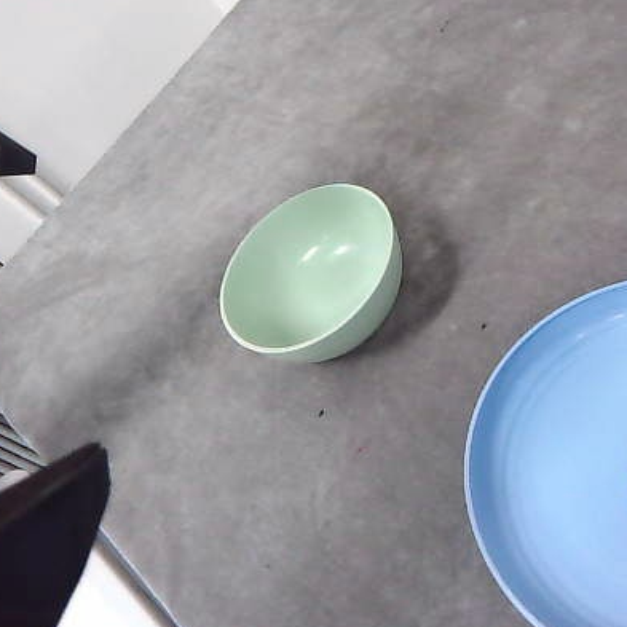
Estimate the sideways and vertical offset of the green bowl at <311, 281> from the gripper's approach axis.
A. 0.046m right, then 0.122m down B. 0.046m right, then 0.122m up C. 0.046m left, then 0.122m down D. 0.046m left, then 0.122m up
C
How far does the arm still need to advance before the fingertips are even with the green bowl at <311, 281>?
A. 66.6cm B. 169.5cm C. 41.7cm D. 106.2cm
C
